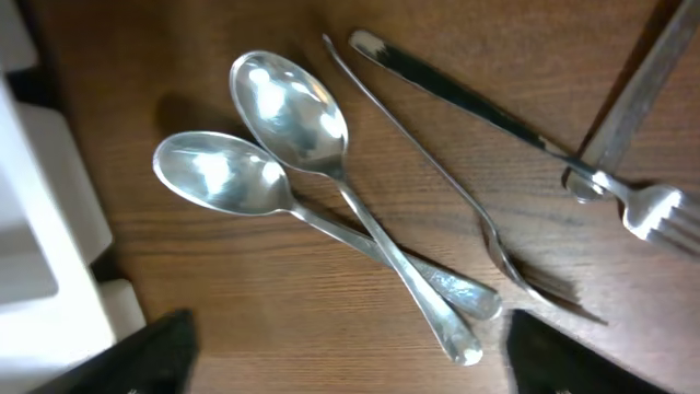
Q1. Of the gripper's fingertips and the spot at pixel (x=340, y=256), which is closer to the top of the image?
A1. The spot at pixel (x=340, y=256).

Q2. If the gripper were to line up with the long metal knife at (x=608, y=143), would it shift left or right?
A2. right

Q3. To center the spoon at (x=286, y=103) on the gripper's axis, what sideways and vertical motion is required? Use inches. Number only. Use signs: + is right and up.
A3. [-1.1, 1.7]

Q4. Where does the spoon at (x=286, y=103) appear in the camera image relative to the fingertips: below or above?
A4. Above.

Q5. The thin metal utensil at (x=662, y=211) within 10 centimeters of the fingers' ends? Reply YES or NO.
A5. NO.

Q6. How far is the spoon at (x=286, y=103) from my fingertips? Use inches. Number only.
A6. 4.1

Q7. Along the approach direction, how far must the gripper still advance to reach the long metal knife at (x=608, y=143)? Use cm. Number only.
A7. 8.5

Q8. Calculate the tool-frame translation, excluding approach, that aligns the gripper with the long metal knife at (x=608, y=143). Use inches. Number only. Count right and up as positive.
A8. [4.7, 1.0]

